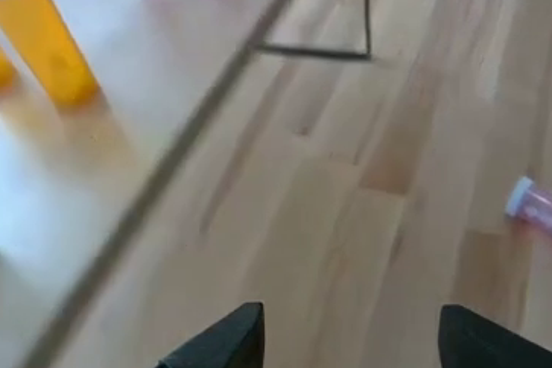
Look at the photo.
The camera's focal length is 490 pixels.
Distance from the claw tips to the white cap @ (523, 183) is estimated at 0.254 m.
